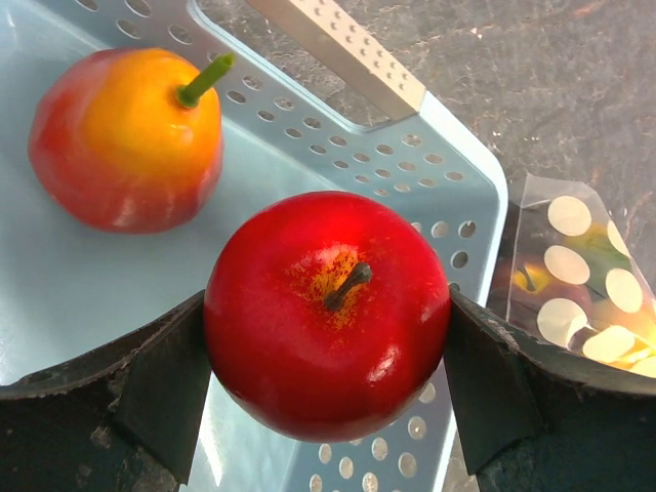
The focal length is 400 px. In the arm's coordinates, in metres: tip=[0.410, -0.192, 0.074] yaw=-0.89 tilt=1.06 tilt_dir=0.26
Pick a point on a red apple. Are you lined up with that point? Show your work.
Red apple: at (326, 296)
Where the gripper would land, going straight down: (327, 296)
Offset right in the picture ≈ -0.028 m
Offset up in the picture ≈ 0.005 m
Picture right, in the arm's axes = (cos(yaw), sin(yaw)) = (cos(-0.89), sin(-0.89)) = (0.629, -0.777)
Picture up, in the arm's axes = (-sin(yaw), cos(yaw)) = (0.777, 0.629)
Move = offset right × picture right + offset up × picture up = -0.028 × (0.629, -0.777) + 0.005 × (0.777, 0.629) = (-0.014, 0.025) m
Target = tip + move = (0.410, -0.192) + (-0.014, 0.025) = (0.396, -0.167) m
Length of the move = √((-0.014)² + 0.025²) = 0.029 m
Lined up (within 0.02 m)? 0.029 ≥ 0.02, so no
